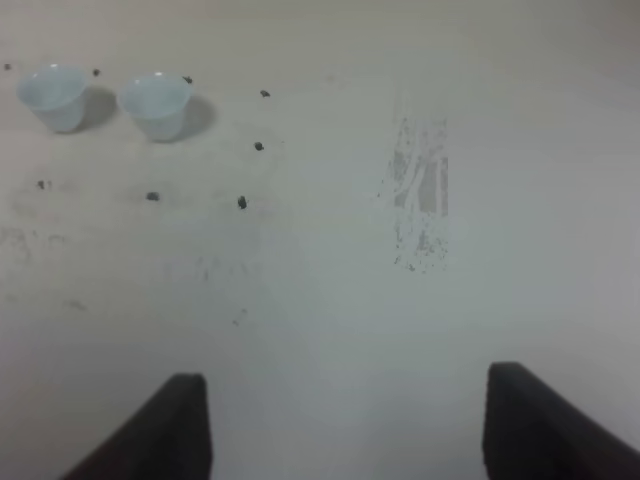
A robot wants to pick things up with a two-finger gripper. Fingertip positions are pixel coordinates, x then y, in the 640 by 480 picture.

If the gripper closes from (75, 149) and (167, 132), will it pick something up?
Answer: No

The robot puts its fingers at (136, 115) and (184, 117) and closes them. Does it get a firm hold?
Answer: No

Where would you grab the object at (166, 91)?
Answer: [[115, 125], [204, 107]]

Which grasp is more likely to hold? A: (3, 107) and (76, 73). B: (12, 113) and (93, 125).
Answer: B

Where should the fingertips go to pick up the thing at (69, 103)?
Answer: [[17, 123], [105, 95]]

